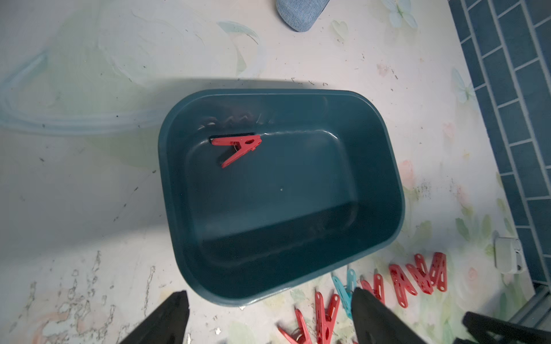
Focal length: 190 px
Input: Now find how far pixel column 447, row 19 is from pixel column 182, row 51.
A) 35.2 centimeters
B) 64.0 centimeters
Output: B
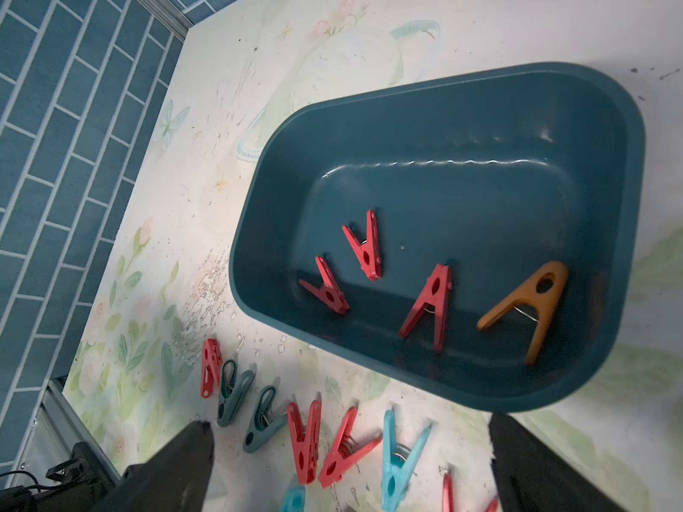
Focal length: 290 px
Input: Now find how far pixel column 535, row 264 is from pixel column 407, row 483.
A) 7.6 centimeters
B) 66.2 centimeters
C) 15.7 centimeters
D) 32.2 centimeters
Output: C
